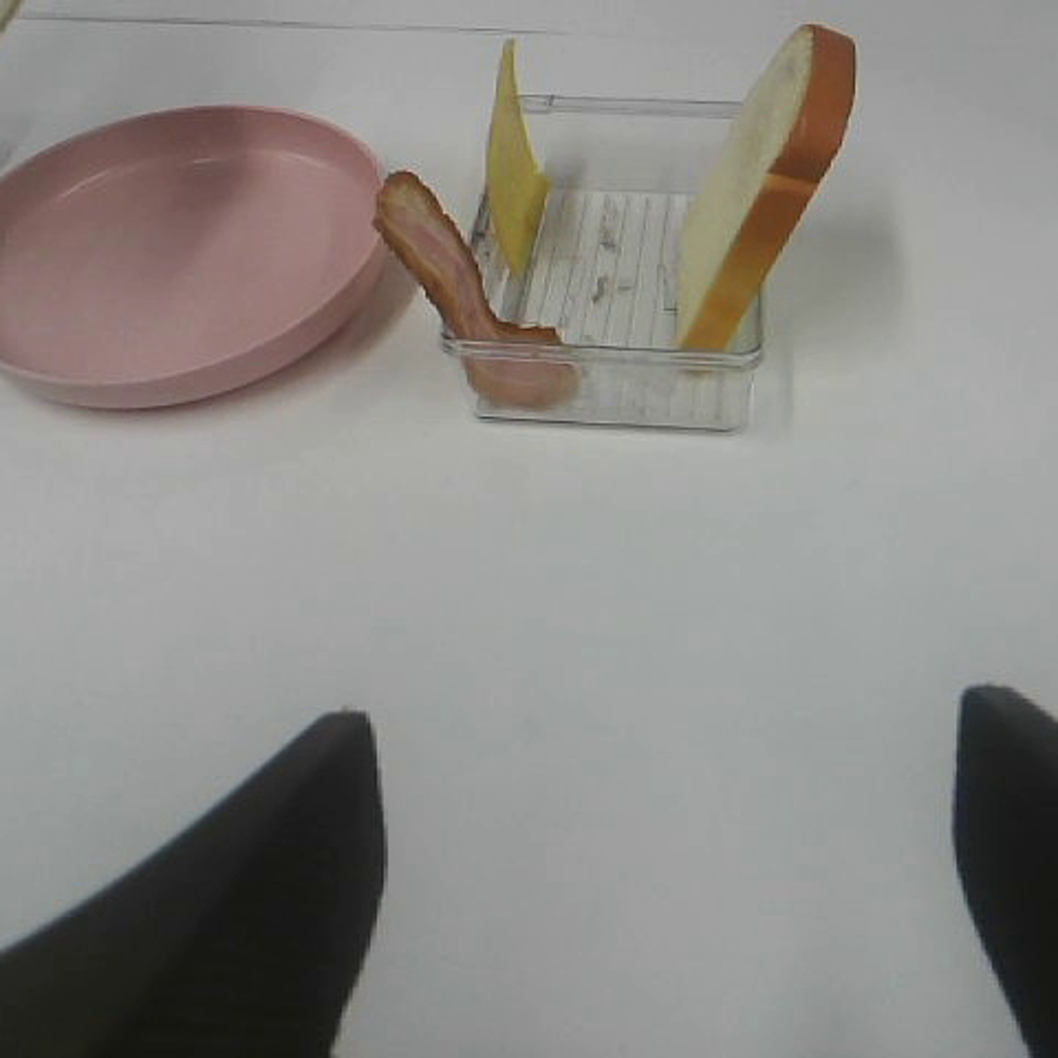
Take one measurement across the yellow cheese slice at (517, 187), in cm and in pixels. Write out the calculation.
True size: about 9.0 cm
Endpoints: (517, 87), (517, 274)
Size in the image = 274 - 87 = 187 px
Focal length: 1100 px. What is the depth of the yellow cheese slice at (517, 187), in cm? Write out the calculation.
Distance from the camera = focal length * true size / size in the image = 1100 * 9.0 / 187 = 52.9 cm
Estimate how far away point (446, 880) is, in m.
0.36
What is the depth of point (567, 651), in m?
0.41
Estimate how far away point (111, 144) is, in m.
0.58
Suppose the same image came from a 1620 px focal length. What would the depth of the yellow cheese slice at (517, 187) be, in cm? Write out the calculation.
Distance from the camera = focal length * true size / size in the image = 1620 * 9.0 / 187 = 78.0 cm
